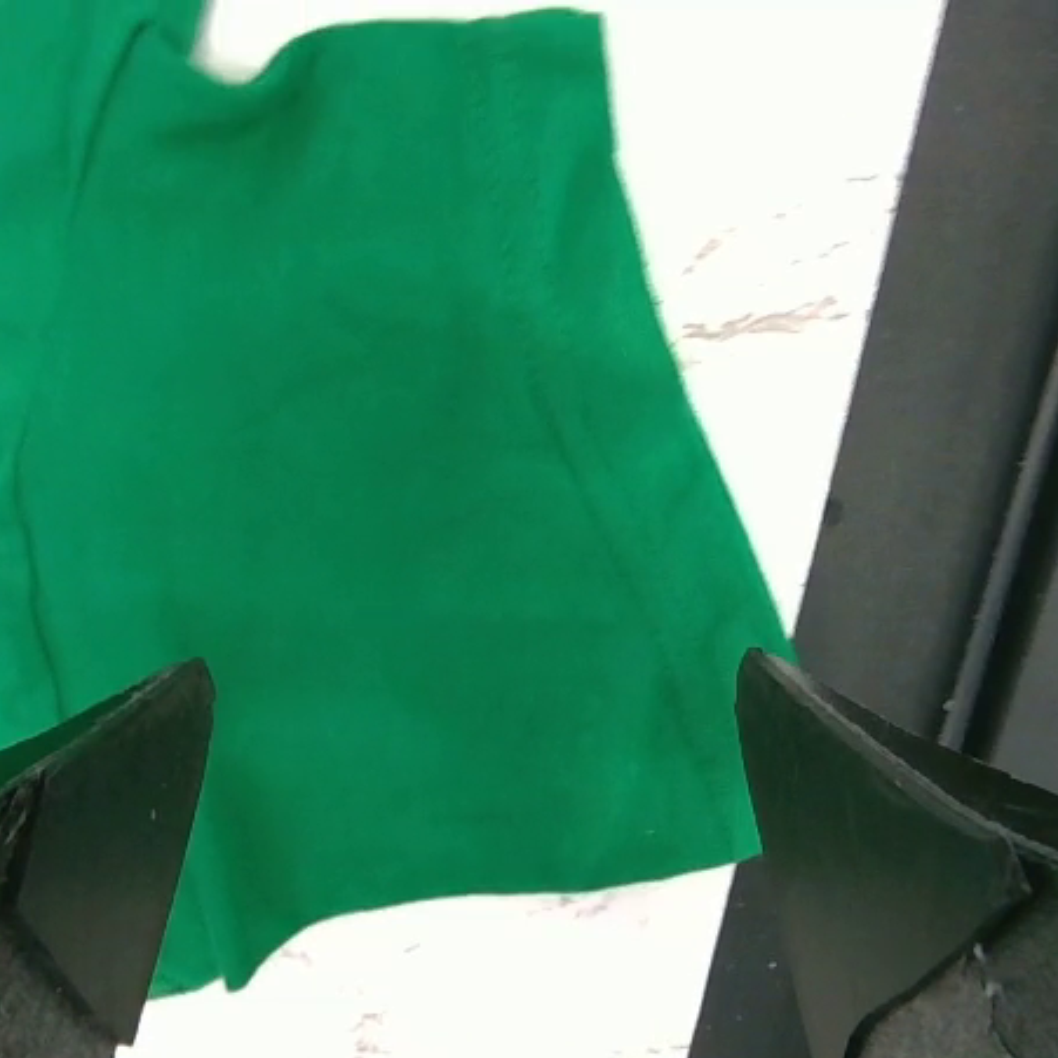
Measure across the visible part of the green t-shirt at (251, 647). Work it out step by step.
True span: about 18.2 cm
Edges: (251, 83), (251, 972)
Apparent span = 972 - 83 = 889 px
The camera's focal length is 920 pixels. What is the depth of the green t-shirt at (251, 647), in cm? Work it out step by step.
Depth = focal length * true span / apparent span = 920 * 18.2 / 889 = 18.8 cm
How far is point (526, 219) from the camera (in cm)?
15.2
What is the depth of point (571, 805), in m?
0.18
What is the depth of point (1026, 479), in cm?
15.6
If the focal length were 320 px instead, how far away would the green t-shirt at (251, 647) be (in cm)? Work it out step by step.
Depth = focal length * true span / apparent span = 320 * 18.2 / 889 = 6.6 cm
